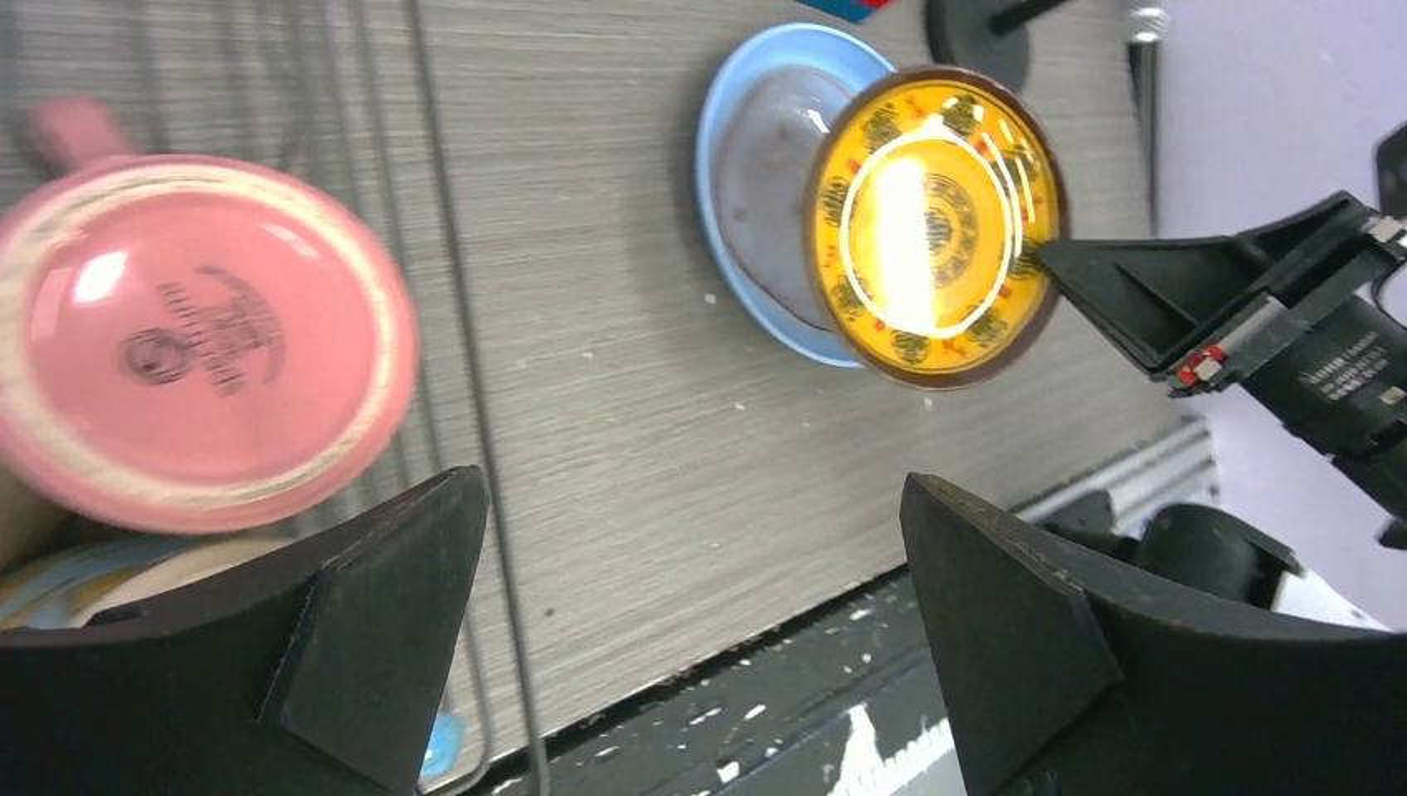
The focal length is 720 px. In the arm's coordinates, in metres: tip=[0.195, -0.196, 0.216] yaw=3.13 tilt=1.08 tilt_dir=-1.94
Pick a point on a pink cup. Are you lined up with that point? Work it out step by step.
Pink cup: at (208, 315)
Spot straight below the gripper: (444, 480)
Error right in the image ≈ -0.086 m
Error up in the image ≈ 0.038 m
Image right, in the arm's axes = (cos(yaw), sin(yaw)) = (cos(3.13), sin(3.13)) = (-1.000, 0.012)
Image up, in the arm's axes = (-sin(yaw), cos(yaw)) = (-0.012, -1.000)
Move = error right · image right + error up · image up = -0.086 · (-1.000, 0.012) + 0.038 · (-0.012, -1.000) = (0.086, -0.039) m
Goal = tip + move = (0.195, -0.196) + (0.086, -0.039) = (0.281, -0.235) m
Length of the move = √(0.086² + (-0.039)²) = 0.094 m
Lined up (within 0.02 m)? 0.094 ≥ 0.02, so no
